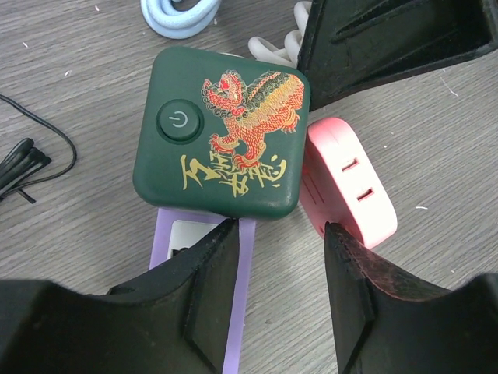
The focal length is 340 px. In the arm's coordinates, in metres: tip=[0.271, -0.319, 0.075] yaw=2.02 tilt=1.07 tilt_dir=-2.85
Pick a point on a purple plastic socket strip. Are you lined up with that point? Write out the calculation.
Purple plastic socket strip: at (166, 224)
Going straight down, the gripper lands at: (254, 234)
Offset right in the picture ≈ -0.050 m
Offset up in the picture ≈ 0.003 m
Picture right, in the arm's axes = (cos(yaw), sin(yaw)) = (cos(2.02), sin(2.02)) = (-0.434, 0.901)
Picture up, in the arm's axes = (-sin(yaw), cos(yaw)) = (-0.901, -0.434)
Move = offset right × picture right + offset up × picture up = -0.050 × (-0.434, 0.901) + 0.003 × (-0.901, -0.434) = (0.019, -0.046) m
New position = tip + move = (0.271, -0.319) + (0.019, -0.046) = (0.290, -0.365) m
Distance to move = √(0.019² + (-0.046)²) = 0.050 m
Lined up (within 0.02 m)? 0.050 ≥ 0.02, so no
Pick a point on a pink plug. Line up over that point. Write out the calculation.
Pink plug: at (345, 198)
Going straight down, the gripper lands at: (254, 234)
Offset right in the picture ≈ 0.016 m
Offset up in the picture ≈ 0.010 m
Picture right, in the arm's axes = (cos(yaw), sin(yaw)) = (cos(2.02), sin(2.02)) = (-0.434, 0.901)
Picture up, in the arm's axes = (-sin(yaw), cos(yaw)) = (-0.901, -0.434)
Move = offset right × picture right + offset up × picture up = 0.016 × (-0.434, 0.901) + 0.010 × (-0.901, -0.434) = (-0.016, 0.010) m
New position = tip + move = (0.271, -0.319) + (-0.016, 0.010) = (0.255, -0.309) m
Distance to move = √((-0.016)² + 0.010²) = 0.019 m
Lined up before the move (within 0.02 m)? 0.019 < 0.02, so yes
